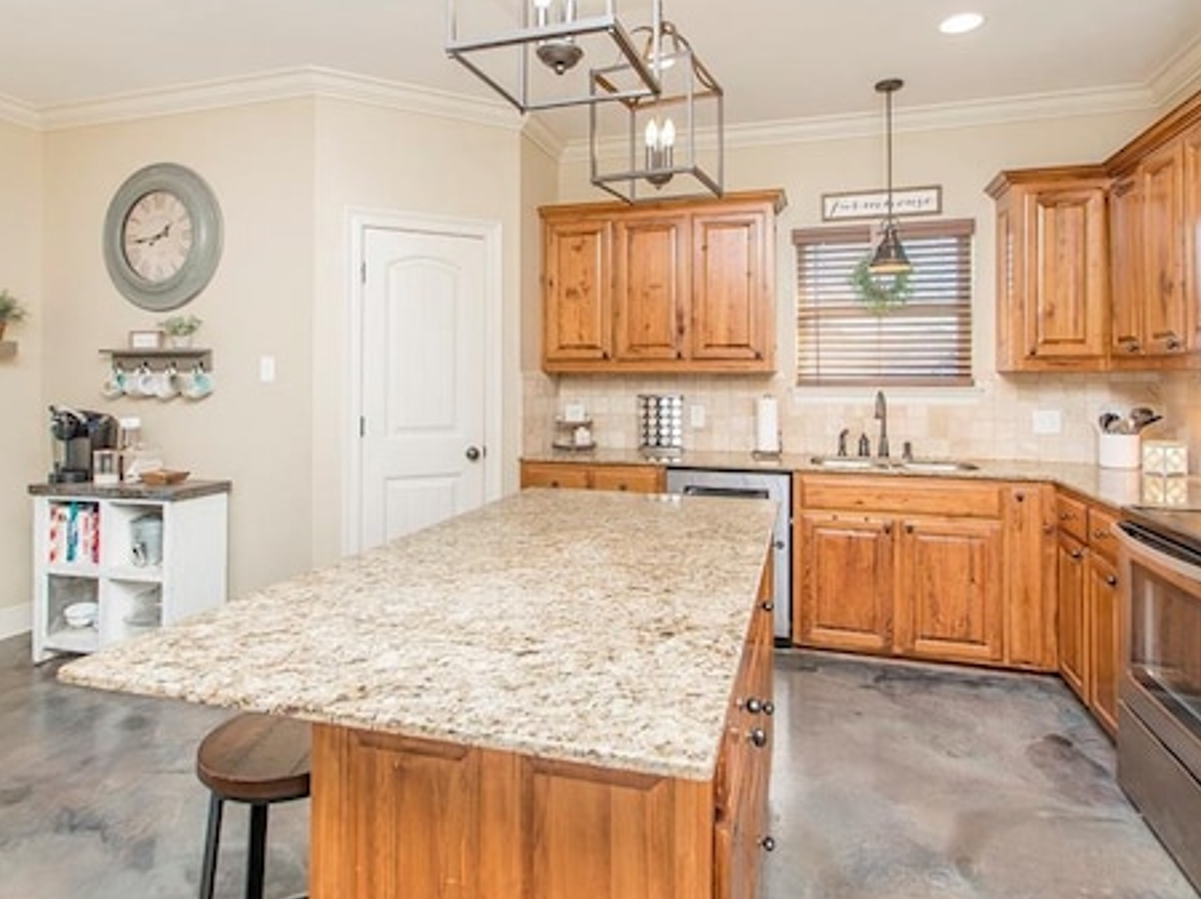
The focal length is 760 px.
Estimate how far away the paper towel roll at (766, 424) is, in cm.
408.2
